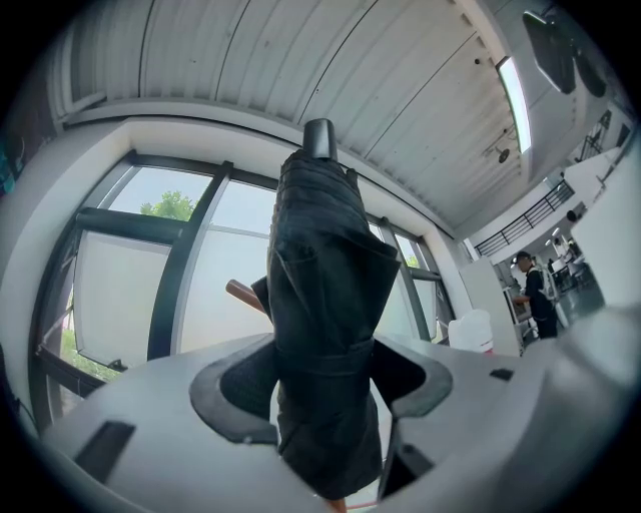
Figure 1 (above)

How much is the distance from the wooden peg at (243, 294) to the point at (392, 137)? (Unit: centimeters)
approximately 169.5 cm
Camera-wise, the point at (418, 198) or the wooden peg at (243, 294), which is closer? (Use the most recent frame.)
the wooden peg at (243, 294)
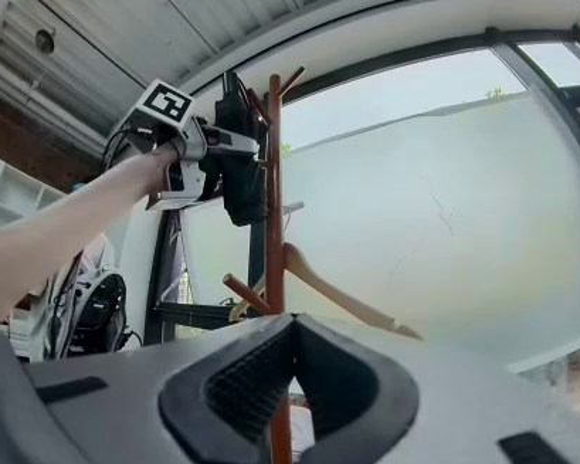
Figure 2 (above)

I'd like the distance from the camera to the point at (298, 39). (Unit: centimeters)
approximately 103.6 cm
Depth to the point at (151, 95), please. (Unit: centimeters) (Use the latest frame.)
approximately 20.5 cm
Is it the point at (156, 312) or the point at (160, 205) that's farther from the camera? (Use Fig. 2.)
the point at (156, 312)
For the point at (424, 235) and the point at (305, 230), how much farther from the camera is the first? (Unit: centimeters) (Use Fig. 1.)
approximately 193.1 cm
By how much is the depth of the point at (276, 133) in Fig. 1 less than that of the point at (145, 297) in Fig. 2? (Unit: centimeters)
37.9 cm
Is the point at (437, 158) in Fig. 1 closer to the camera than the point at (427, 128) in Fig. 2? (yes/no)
no
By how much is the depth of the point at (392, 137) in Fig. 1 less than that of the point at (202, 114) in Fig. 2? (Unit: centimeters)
42.0 cm
